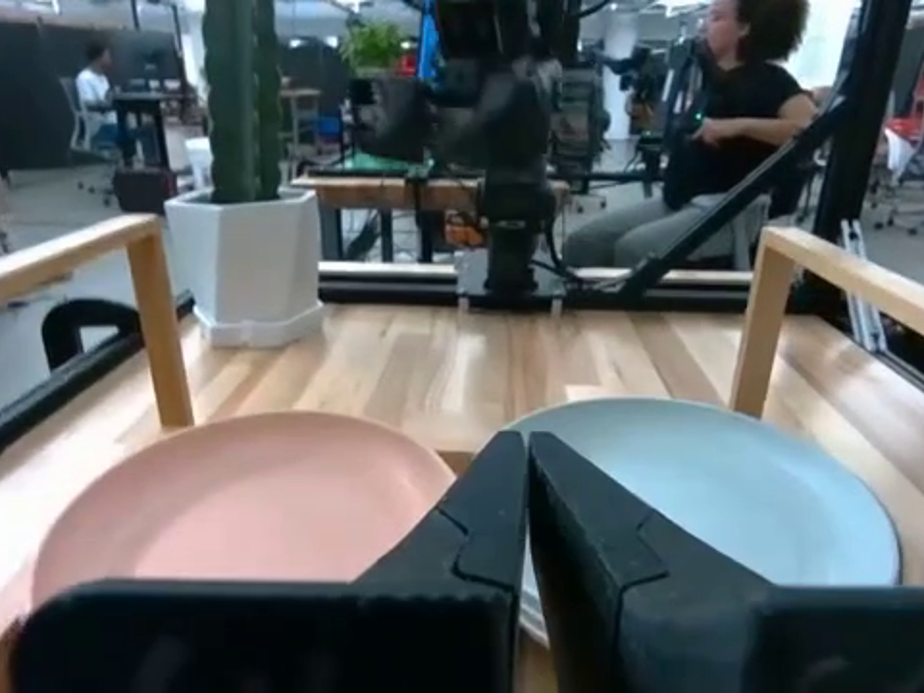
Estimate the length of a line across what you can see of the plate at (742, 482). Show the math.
Real span ≈ 16.6 cm
Edge pixels: (596, 398), (897, 574)
Span in pixels = √((897 − 596)² + (574 − 398)²) = 349 px
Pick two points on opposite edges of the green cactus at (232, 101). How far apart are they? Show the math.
Real span ≈ 6.2 cm
Edge pixels: (208, 103), (277, 99)
Span in pixels = √((277 − 208)² + (103 − 99)²) = 69 px
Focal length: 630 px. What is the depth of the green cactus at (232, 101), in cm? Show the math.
Depth = focal length × real span / span in pixels = 630 × 6.2 / 69 = 56.6 cm
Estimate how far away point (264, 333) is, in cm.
61.1
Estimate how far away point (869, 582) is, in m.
0.262
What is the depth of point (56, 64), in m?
4.249
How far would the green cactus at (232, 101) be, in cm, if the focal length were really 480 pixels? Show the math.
Depth = focal length × real span / span in pixels = 480 × 6.2 / 69 = 43.1 cm
